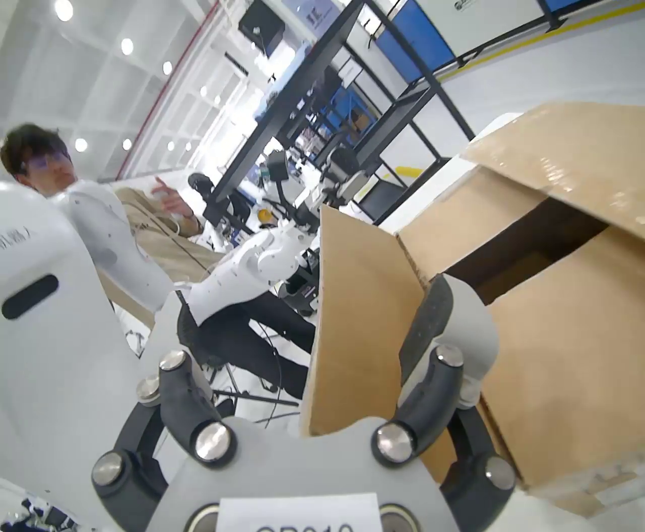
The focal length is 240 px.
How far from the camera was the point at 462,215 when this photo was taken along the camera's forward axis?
0.909 ft

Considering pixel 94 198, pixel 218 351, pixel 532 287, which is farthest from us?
pixel 218 351

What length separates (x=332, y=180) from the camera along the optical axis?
1.464 feet

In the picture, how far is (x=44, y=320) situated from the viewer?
0.259m

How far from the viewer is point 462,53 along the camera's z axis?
102.51 inches

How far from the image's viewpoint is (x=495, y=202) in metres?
0.250

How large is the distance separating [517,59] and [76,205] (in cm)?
318.2

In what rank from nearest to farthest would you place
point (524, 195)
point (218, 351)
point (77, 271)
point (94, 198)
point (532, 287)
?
point (532, 287) < point (524, 195) < point (77, 271) < point (94, 198) < point (218, 351)

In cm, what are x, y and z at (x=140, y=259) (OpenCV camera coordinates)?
(-37.5, -2.4, 52.0)

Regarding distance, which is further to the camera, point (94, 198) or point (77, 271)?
point (94, 198)

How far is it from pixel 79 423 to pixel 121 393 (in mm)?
56

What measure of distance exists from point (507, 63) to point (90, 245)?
326.2 cm

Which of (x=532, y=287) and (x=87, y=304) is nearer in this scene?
(x=532, y=287)

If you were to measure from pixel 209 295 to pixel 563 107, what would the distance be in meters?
0.642

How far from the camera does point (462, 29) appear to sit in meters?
2.352

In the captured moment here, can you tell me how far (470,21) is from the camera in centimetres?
220.9

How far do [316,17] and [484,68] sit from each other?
2.296m

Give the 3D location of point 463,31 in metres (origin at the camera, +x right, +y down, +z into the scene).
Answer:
(1.668, -2.650, 2.366)

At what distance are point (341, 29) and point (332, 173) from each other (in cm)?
63.3

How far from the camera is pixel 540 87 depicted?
144.8 cm

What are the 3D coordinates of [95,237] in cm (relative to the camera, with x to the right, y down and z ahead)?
(-40.4, -6.2, 43.8)

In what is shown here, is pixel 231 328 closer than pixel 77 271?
No

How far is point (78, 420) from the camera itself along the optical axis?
296 mm
